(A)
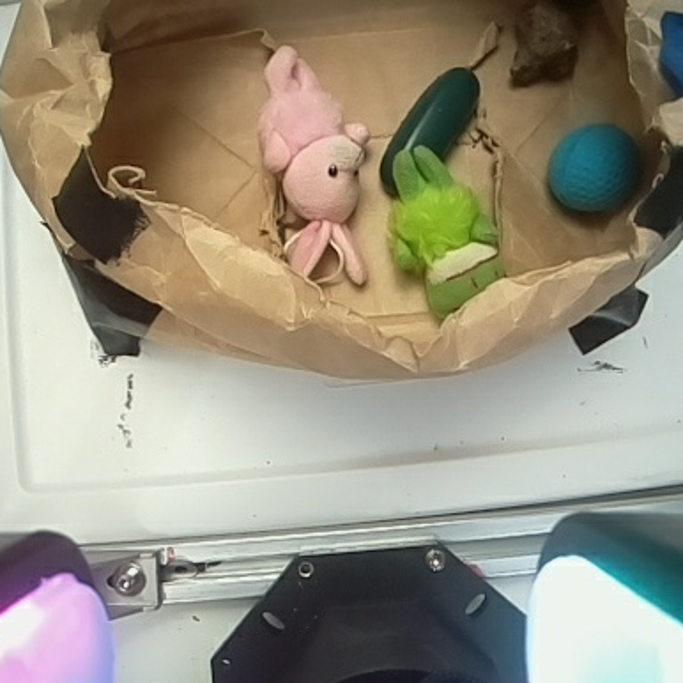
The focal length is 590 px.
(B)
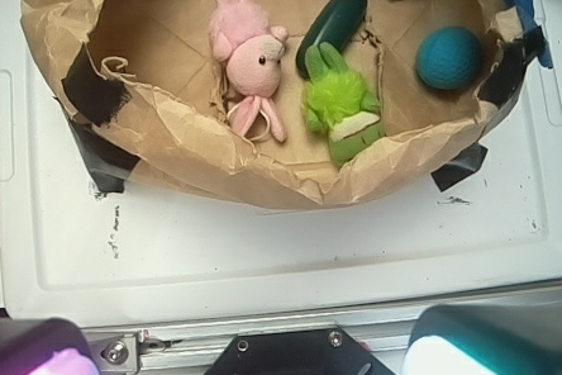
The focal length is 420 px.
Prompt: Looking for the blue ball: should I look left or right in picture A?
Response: right

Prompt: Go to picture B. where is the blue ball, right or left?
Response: right

